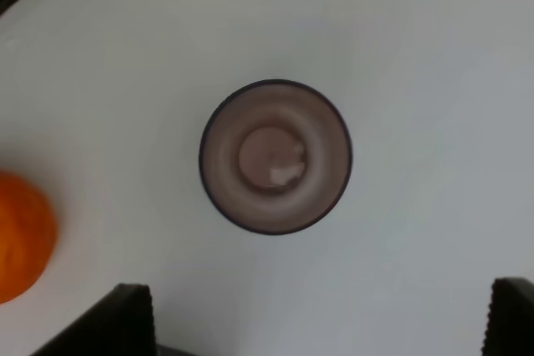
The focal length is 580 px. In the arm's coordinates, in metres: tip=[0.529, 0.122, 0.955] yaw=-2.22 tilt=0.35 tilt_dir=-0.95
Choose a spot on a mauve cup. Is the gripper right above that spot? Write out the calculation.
Mauve cup: pixel (275, 147)
Spot straight below the gripper: (265, 184)
Offset right in the picture ≈ 0.007 m
Offset up in the picture ≈ 0.023 m
Picture right, in the arm's axes = (cos(yaw), sin(yaw)) = (cos(-2.22), sin(-2.22)) = (-0.605, -0.797)
Picture up, in the arm's axes = (-sin(yaw), cos(yaw)) = (0.797, -0.605)
Move = offset right · picture right + offset up · picture up = 0.007 · (-0.605, -0.797) + 0.023 · (0.797, -0.605) = (0.014, -0.019) m
Goal = tip + move = (0.529, 0.122) + (0.014, -0.019) = (0.543, 0.103) m
Distance to move = √(0.014² + (-0.019)²) = 0.024 m
Lined up (within 0.02 m)? 0.024 ≥ 0.02, so no
